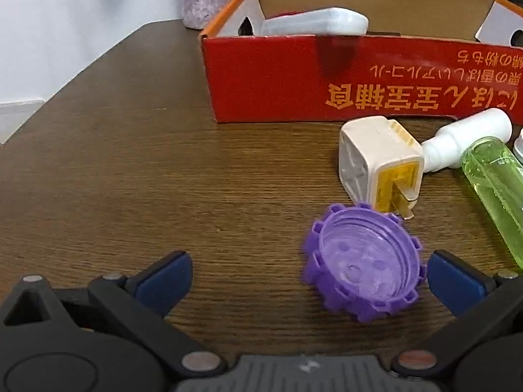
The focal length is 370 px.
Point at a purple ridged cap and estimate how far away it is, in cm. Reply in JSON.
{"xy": [365, 262], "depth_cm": 14.6}
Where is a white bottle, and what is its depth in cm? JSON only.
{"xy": [466, 138], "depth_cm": 21.7}
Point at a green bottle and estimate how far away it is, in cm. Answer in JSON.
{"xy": [513, 201], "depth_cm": 16.5}
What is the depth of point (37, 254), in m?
0.168
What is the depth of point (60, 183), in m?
0.221
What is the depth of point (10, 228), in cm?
18.2
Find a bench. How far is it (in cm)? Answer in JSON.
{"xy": [115, 149], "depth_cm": 25.3}
